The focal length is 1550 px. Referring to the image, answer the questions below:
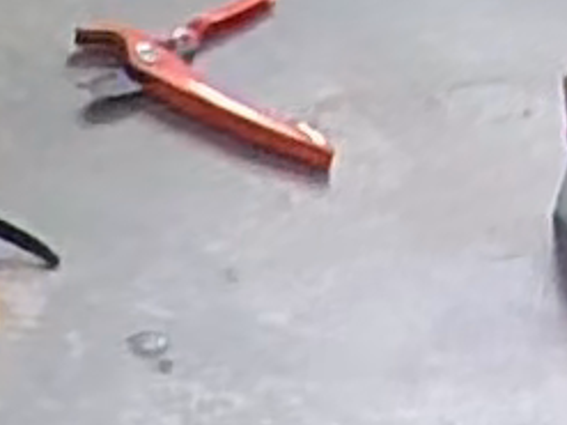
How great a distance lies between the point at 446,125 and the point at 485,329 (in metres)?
0.209

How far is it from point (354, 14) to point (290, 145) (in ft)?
0.531

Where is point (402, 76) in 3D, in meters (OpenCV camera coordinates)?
(0.091, -0.104, 1.200)

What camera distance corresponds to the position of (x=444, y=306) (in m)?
1.040

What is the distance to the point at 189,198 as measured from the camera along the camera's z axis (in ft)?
3.504

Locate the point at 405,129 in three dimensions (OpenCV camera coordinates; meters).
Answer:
(0.090, -0.062, 1.166)

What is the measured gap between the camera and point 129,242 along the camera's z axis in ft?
3.369

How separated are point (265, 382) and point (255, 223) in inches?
5.50

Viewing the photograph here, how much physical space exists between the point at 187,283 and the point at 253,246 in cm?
6.3

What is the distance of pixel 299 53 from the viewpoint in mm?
1196

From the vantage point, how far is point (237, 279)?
3.351ft

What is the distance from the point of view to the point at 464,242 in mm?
1088

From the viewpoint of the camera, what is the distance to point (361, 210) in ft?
3.614

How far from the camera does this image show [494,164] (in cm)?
115.1

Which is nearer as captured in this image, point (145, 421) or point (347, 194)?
point (145, 421)

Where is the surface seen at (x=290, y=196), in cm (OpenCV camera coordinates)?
(0.5, -1.2, 110.9)

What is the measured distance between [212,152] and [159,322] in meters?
0.170

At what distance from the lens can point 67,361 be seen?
0.954m

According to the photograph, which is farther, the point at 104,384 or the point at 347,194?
the point at 347,194

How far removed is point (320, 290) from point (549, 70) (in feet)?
1.060
